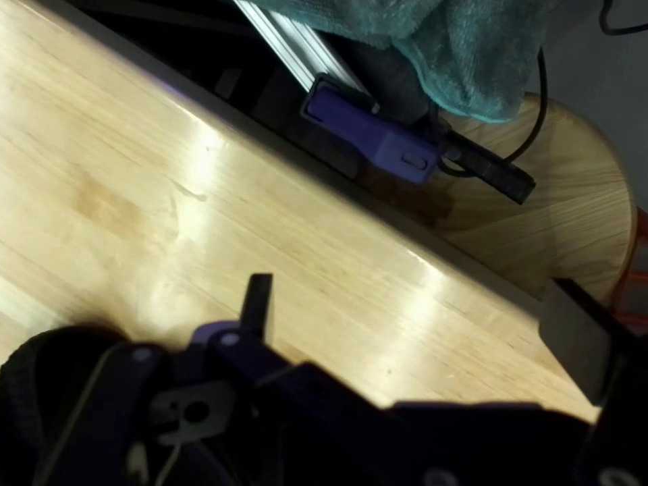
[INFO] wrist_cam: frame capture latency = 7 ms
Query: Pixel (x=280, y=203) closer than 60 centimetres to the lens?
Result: Yes.
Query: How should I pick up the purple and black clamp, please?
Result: Please grip it by its purple body and check that it isn't caught on the black cable before lifting it.
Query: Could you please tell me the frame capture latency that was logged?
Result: 7 ms
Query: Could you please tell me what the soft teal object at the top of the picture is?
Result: A cloth or towel
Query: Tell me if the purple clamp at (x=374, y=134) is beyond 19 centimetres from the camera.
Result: Yes.
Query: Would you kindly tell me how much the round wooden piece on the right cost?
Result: I'm sorry, but I can't tell its price from a photo.
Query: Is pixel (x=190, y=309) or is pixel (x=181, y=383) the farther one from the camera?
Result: Pixel (x=190, y=309).
